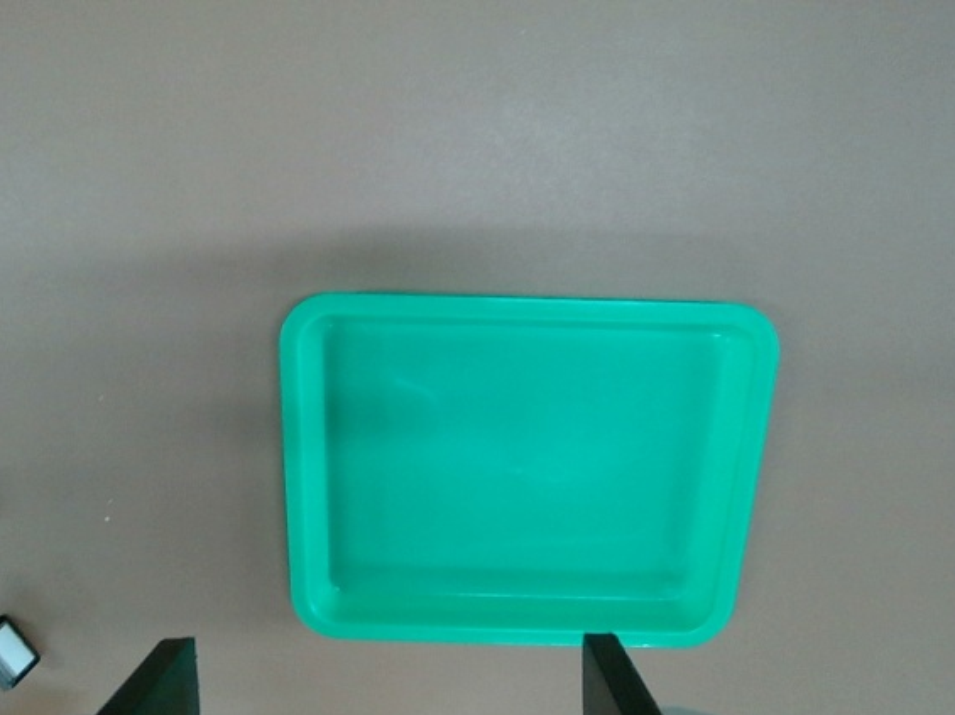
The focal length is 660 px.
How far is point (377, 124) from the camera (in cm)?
41.9
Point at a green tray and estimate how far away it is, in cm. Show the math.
Pixel: (518, 469)
Edge pixels: (286, 464), (756, 476)
Size in the image = √((756 − 286)² + (476 − 464)²) = 470 px
True size ≈ 32.8 cm
Depth = focal length × true size / size in the image = 660 × 32.8 / 470 = 46.1 cm
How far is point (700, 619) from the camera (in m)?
0.492
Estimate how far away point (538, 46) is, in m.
0.404
